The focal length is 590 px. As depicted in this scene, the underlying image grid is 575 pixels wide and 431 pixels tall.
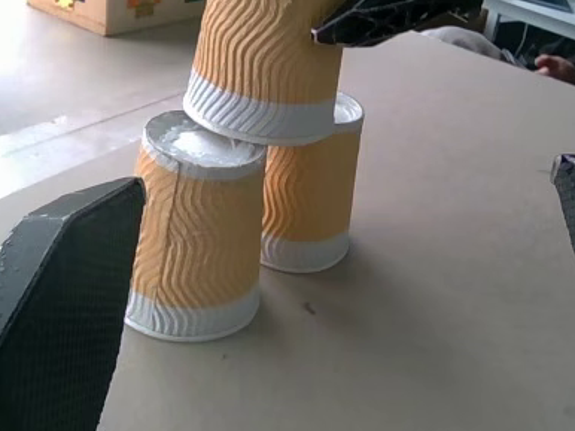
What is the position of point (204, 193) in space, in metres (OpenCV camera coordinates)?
(-0.033, -0.009, 0.236)

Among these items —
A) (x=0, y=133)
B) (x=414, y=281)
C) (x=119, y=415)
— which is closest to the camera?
(x=119, y=415)

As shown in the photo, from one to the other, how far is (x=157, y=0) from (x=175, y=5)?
30 millimetres

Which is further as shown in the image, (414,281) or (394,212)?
(394,212)

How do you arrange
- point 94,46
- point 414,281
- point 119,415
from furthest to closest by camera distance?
point 94,46 → point 414,281 → point 119,415

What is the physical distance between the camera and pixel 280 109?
248mm

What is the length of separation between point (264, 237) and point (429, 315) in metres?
0.10

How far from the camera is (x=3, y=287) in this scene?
2.54 inches

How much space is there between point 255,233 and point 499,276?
0.542ft

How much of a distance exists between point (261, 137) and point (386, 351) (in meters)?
0.12

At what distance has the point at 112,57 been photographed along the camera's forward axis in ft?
1.71

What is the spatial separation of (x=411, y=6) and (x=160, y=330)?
18.2 cm

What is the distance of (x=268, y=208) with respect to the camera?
30.8 centimetres

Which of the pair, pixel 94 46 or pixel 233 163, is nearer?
pixel 233 163

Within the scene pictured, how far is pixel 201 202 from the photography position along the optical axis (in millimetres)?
238

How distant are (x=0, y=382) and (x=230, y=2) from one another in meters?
0.20

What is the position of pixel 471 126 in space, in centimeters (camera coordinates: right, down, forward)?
(17.1, -8.3, 53.6)

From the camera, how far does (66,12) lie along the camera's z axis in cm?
57.2

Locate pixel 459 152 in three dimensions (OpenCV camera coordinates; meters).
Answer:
(0.144, -0.053, 0.485)

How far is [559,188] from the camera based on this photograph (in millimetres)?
97

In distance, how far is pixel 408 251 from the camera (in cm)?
35.3

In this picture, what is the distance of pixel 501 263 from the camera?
0.36m

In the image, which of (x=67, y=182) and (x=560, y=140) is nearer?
(x=67, y=182)
